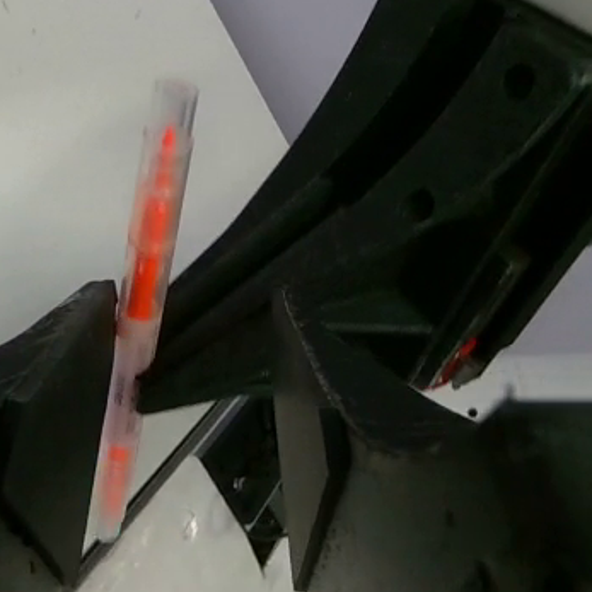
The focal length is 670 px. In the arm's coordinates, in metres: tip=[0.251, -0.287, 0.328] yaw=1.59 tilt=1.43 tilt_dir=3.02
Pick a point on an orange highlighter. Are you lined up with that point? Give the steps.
Orange highlighter: pixel (145, 282)
Spot straight below the gripper: (171, 309)
Gap right in the image: about -0.013 m
Gap up in the image: about 0.001 m
Image right, in the arm's axes = (cos(yaw), sin(yaw)) = (cos(1.59), sin(1.59)) = (-0.019, 1.000)
Image up, in the arm's axes = (-sin(yaw), cos(yaw)) = (-1.000, -0.019)
Move = gap right * image right + gap up * image up = -0.013 * (-0.019, 1.000) + 0.001 * (-1.000, -0.019) = (-0.001, -0.013) m
Target = tip + move = (0.251, -0.287) + (-0.001, -0.013) = (0.250, -0.300) m
Distance to move = sqrt((-0.001)^2 + (-0.013)^2) = 0.013 m
Lined up (within 0.02 m)? 0.013 < 0.02, so yes
